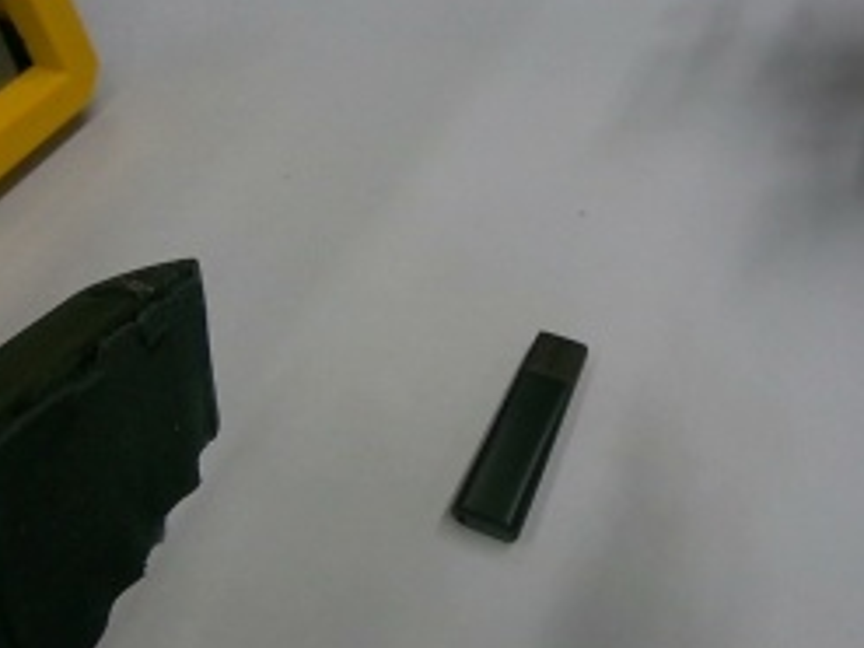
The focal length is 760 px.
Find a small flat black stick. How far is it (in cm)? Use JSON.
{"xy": [519, 432], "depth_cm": 20.3}
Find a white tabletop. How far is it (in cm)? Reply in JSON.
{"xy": [508, 106], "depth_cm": 30.8}
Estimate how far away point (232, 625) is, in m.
0.177
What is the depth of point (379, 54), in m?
0.330
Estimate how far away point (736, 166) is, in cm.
28.8
